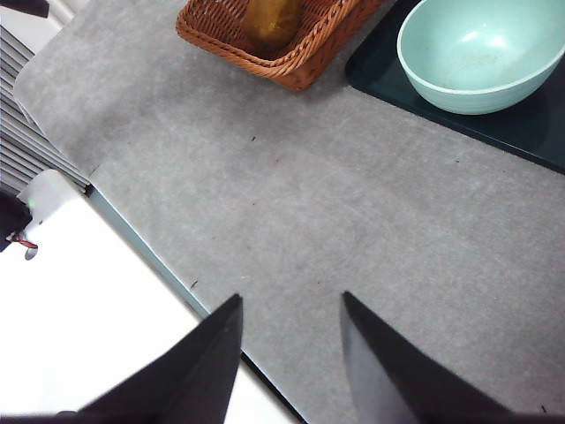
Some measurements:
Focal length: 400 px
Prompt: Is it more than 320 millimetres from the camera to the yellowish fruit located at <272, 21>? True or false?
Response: true

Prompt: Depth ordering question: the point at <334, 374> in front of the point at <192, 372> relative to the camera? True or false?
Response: false

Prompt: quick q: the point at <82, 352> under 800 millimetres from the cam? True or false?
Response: true

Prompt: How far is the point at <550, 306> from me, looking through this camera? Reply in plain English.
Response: Around 256 millimetres.

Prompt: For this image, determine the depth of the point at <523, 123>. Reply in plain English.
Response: Approximately 312 millimetres.

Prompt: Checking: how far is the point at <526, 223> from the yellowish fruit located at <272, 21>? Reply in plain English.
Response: approx 299 millimetres

